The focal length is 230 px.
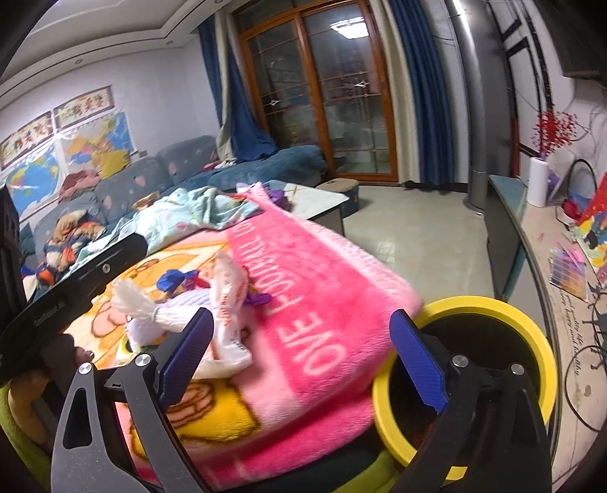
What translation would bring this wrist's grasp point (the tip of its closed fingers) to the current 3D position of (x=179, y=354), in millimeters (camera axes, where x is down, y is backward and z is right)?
(6, 51, -51)

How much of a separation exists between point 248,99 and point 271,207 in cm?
250.9

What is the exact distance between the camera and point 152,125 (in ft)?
7.707

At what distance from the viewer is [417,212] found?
162.2 centimetres

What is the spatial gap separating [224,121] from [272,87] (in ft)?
2.460

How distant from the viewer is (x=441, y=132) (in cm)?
152.1

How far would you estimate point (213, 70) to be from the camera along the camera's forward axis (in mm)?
2123

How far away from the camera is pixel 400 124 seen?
166.2 centimetres

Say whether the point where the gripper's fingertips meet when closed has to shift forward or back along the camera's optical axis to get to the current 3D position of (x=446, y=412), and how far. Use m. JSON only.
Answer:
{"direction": "back", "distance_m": 0.083}

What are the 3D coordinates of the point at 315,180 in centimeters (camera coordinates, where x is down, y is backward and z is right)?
(-71.2, -234.7, 14.0)

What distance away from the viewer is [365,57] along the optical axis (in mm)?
1700

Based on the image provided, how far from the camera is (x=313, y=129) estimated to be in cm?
243.9

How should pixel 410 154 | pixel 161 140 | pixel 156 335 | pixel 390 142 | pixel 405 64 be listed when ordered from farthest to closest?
pixel 161 140 → pixel 390 142 → pixel 410 154 → pixel 405 64 → pixel 156 335

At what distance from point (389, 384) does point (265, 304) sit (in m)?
0.199

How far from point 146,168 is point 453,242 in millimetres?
3102

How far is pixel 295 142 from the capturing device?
266.0 centimetres

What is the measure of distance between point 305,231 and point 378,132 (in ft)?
7.123

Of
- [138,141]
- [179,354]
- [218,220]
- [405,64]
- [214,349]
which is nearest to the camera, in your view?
[179,354]

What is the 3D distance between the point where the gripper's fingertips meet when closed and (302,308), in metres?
0.175

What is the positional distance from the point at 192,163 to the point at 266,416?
3098mm

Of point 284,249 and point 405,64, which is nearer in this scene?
point 284,249

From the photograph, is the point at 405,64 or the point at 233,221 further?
the point at 405,64

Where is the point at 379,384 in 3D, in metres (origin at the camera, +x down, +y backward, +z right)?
(0.157, -0.226, 0.090)

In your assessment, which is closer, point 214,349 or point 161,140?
point 214,349

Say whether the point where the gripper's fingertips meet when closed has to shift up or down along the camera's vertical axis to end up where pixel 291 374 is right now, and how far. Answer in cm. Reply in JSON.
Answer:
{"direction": "down", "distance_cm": 9.3}

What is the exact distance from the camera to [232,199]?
0.632 m

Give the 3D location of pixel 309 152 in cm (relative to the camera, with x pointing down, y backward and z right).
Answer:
(-97.5, -221.0, 8.3)
